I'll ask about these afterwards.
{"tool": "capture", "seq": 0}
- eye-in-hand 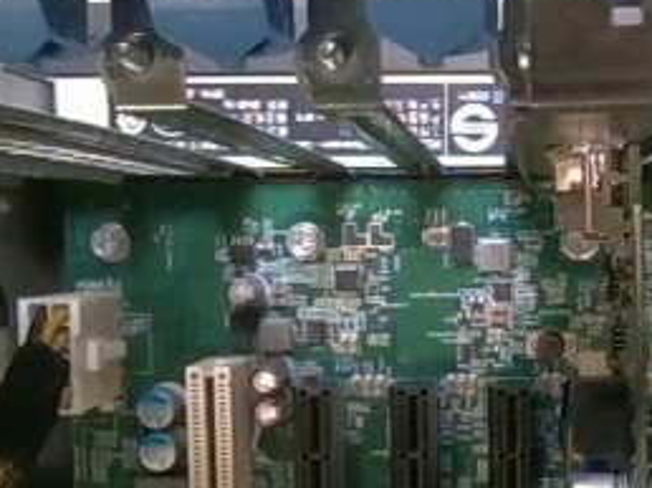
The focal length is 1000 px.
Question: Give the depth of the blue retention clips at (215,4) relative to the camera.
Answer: 3.7 in

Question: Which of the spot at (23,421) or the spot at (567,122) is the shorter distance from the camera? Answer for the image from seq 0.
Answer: the spot at (567,122)

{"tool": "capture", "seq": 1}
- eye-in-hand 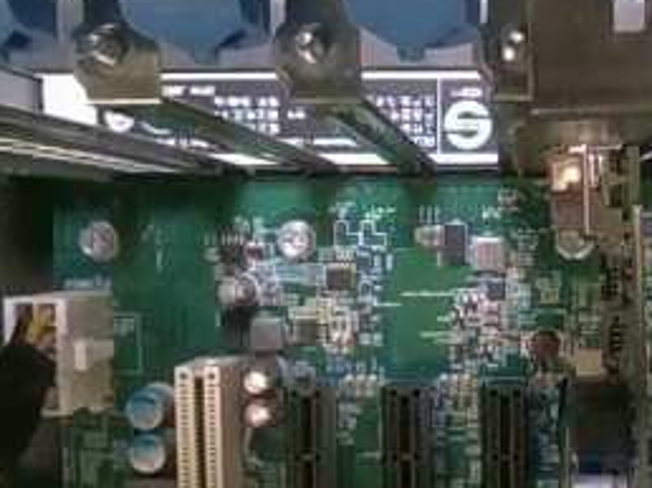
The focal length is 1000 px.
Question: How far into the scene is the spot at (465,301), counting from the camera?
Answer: 8.2 in

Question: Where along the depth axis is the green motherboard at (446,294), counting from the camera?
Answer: 8.3 in

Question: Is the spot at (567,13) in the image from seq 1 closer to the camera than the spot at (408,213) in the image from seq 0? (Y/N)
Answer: Y

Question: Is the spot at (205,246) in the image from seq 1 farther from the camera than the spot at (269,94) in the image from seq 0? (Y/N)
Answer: Y

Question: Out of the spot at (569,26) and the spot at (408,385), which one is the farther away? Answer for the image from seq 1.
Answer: the spot at (408,385)

